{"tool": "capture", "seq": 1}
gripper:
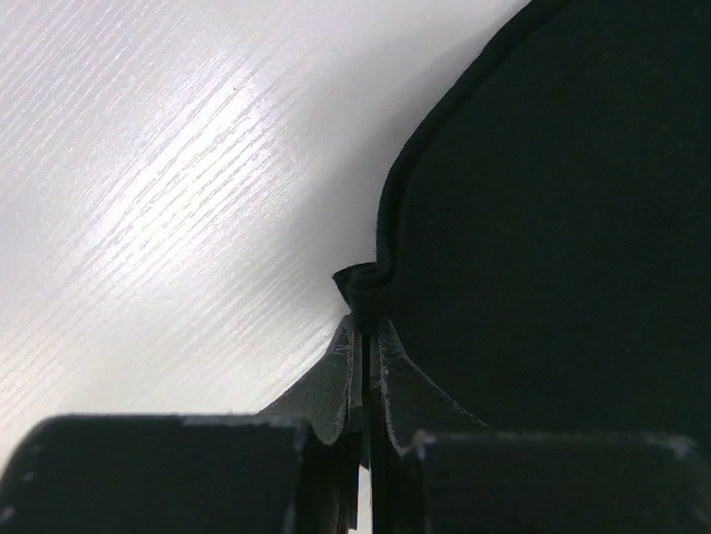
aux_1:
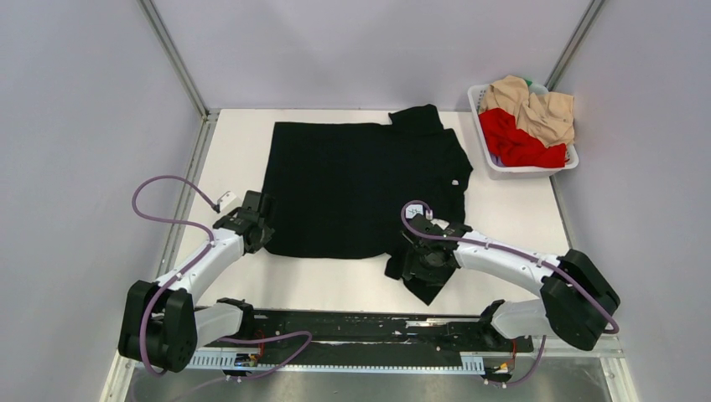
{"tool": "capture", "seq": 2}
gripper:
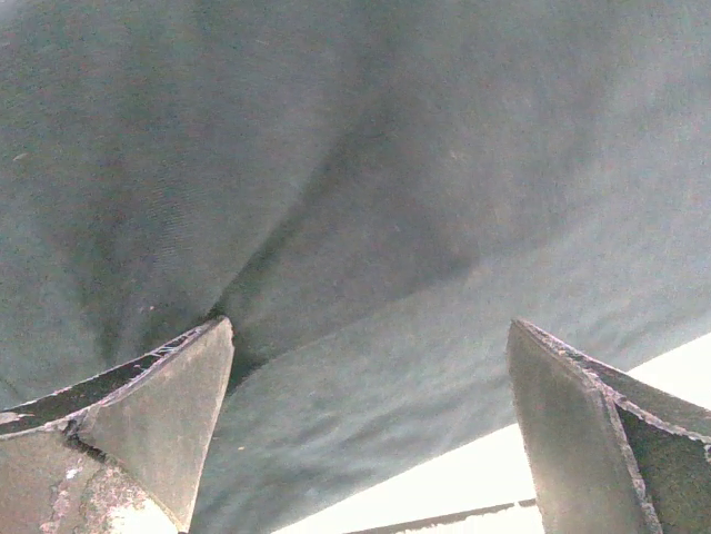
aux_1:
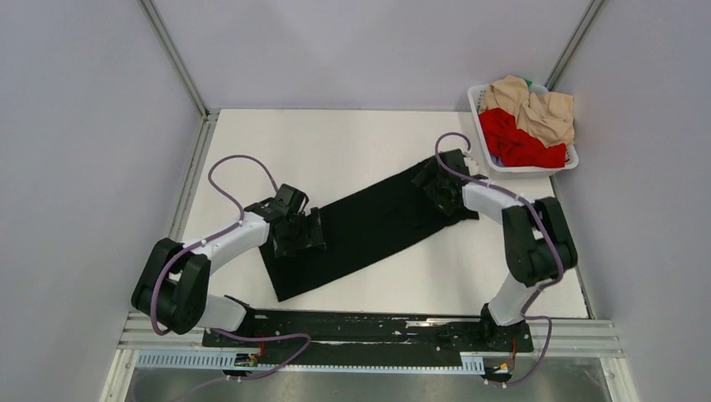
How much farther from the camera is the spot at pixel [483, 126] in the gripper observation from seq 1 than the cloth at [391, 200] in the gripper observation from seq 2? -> 22 millimeters
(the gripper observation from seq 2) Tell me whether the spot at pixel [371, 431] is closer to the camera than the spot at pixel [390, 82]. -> no
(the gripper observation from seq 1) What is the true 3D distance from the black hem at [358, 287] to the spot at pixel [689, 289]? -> 128 millimeters
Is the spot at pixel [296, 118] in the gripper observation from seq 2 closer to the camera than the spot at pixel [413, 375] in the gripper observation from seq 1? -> no
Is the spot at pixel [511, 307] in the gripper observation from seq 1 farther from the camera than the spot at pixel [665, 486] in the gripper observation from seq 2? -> yes
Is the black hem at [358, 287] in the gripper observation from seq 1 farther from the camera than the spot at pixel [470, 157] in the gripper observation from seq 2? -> yes
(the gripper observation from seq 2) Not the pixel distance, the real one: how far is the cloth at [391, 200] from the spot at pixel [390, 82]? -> 33 millimeters
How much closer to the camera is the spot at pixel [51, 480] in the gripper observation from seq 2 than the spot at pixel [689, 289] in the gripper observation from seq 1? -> 115 millimeters
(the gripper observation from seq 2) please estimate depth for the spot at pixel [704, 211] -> 178 millimeters
